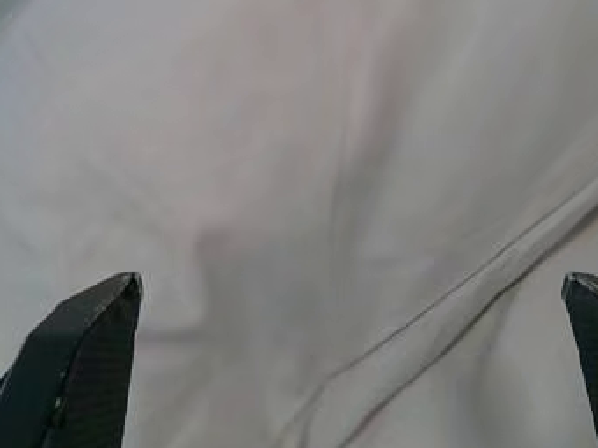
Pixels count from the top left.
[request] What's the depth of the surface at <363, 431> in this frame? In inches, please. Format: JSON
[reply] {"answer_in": 12.1}
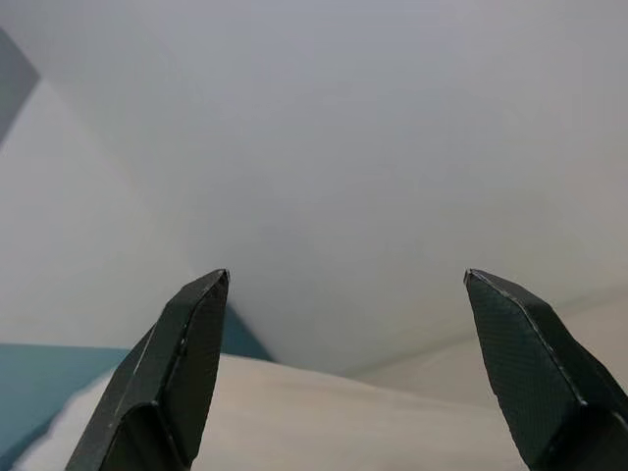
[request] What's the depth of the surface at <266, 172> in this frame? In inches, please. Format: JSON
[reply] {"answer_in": 34.5}
